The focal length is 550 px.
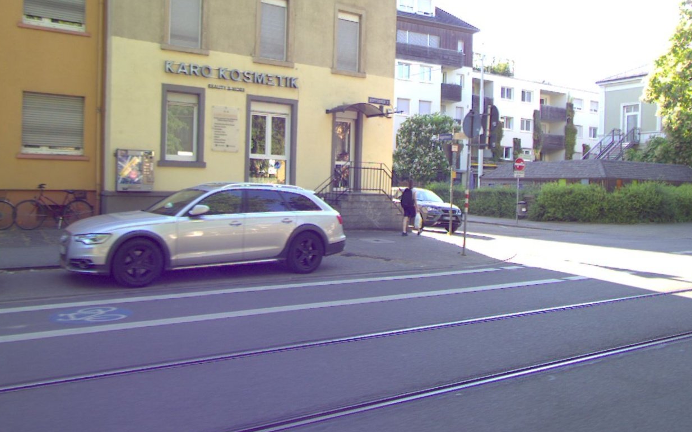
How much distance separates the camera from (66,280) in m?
7.80

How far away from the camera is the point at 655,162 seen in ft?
102

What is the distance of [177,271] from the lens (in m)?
8.67

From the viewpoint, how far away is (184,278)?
327 inches

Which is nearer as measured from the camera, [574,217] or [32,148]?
[32,148]

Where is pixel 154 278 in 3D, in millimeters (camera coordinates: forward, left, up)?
(8113, 2872, -895)

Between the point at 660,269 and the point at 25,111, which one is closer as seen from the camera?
the point at 660,269

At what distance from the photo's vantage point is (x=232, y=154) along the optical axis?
15363mm

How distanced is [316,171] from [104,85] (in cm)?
654

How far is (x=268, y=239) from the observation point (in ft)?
30.4

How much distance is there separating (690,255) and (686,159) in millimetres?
24248

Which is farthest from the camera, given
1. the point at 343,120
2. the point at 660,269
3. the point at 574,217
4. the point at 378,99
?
the point at 574,217

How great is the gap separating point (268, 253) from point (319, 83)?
8.89 metres

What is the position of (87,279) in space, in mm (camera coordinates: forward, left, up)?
(7850, 3770, -888)

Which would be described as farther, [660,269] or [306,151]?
[306,151]

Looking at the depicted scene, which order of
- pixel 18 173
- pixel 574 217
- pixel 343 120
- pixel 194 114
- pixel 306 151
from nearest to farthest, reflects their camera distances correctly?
pixel 18 173 → pixel 194 114 → pixel 306 151 → pixel 343 120 → pixel 574 217

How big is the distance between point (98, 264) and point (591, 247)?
11.9 meters

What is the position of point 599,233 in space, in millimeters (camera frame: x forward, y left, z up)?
(19591, -8642, -533)

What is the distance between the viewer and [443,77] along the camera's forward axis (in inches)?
1908

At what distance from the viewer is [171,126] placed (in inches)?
572

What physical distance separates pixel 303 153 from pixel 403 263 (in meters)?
7.05

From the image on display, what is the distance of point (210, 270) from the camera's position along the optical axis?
8877mm

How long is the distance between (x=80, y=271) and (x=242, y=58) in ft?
28.8
